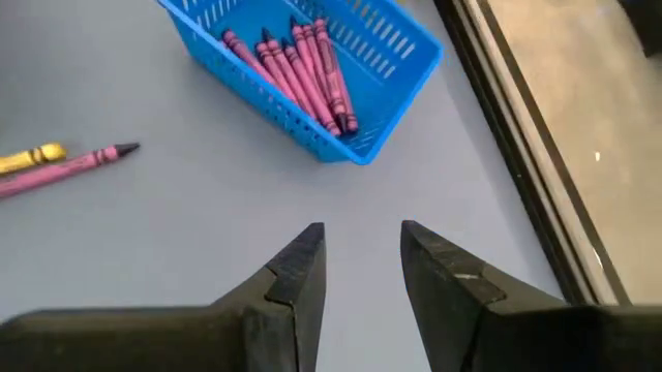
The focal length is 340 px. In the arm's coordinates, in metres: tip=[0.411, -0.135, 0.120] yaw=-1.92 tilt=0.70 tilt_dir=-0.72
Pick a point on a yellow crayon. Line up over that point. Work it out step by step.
Yellow crayon: at (49, 153)
Going straight down, the gripper lands at: (290, 262)
Gap right in the picture ≈ -0.141 m
Gap up in the picture ≈ 0.055 m
Picture right, in the arm's axes = (cos(yaw), sin(yaw)) = (cos(-1.92), sin(-1.92)) = (-0.342, -0.940)
Picture up, in the arm's axes = (-sin(yaw), cos(yaw)) = (0.940, -0.342)
Move = gap right * picture right + gap up * picture up = -0.141 * (-0.342, -0.940) + 0.055 * (0.940, -0.342) = (0.100, 0.114) m
Target = tip + move = (0.411, -0.135) + (0.100, 0.114) = (0.511, -0.021) m
Length of the move = sqrt(0.100^2 + 0.114^2) = 0.152 m
Lined up before moving (within 0.02 m)? 0.152 >= 0.02, so no
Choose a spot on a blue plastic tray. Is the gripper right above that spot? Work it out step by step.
Blue plastic tray: at (387, 51)
Going straight down, the gripper lands at: (290, 262)
Gap right in the picture ≈ 0.062 m
Gap up in the picture ≈ 0.154 m
Picture right, in the arm's axes = (cos(yaw), sin(yaw)) = (cos(-1.92), sin(-1.92)) = (-0.342, -0.940)
Picture up, in the arm's axes = (-sin(yaw), cos(yaw)) = (0.940, -0.342)
Move = gap right * picture right + gap up * picture up = 0.062 * (-0.342, -0.940) + 0.154 * (0.940, -0.342) = (0.124, -0.111) m
Target = tip + move = (0.411, -0.135) + (0.124, -0.111) = (0.535, -0.246) m
Length of the move = sqrt(0.124^2 + (-0.111)^2) = 0.166 m
Lined up (within 0.02 m)? 0.166 >= 0.02, so no
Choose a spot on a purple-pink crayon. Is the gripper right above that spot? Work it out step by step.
Purple-pink crayon: at (47, 175)
Going straight down, the gripper lands at: (290, 262)
Gap right in the picture ≈ -0.140 m
Gap up in the picture ≈ 0.044 m
Picture right, in the arm's axes = (cos(yaw), sin(yaw)) = (cos(-1.92), sin(-1.92)) = (-0.342, -0.940)
Picture up, in the arm's axes = (-sin(yaw), cos(yaw)) = (0.940, -0.342)
Move = gap right * picture right + gap up * picture up = -0.140 * (-0.342, -0.940) + 0.044 * (0.940, -0.342) = (0.089, 0.117) m
Target = tip + move = (0.411, -0.135) + (0.089, 0.117) = (0.500, -0.018) m
Length of the move = sqrt(0.089^2 + 0.117^2) = 0.147 m
Lined up (within 0.02 m)? 0.147 >= 0.02, so no
